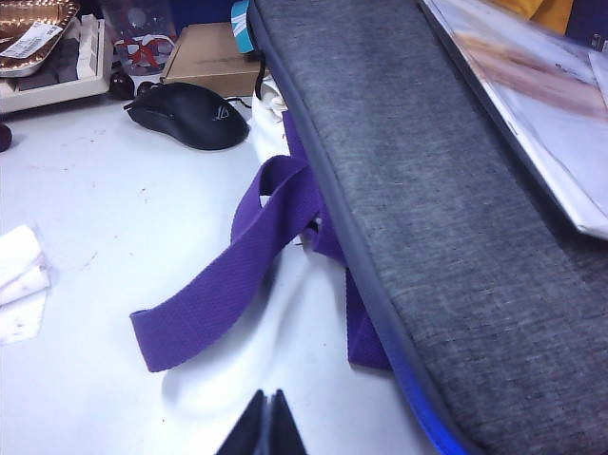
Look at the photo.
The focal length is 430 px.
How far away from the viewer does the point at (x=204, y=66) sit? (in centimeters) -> 47.6 cm
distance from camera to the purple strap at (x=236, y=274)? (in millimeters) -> 231 mm
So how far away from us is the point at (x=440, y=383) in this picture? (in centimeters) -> 15.9 cm
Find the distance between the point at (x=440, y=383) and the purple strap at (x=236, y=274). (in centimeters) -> 11.7 cm
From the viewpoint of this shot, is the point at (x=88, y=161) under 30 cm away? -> no
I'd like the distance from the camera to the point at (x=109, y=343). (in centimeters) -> 25.4 cm
